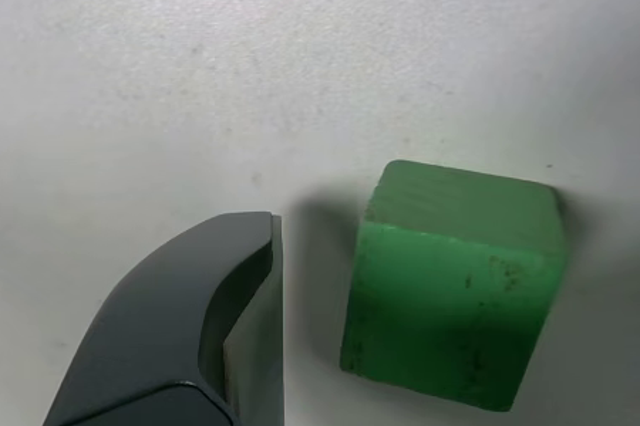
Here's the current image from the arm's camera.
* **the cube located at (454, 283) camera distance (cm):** 10
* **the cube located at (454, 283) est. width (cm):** 4
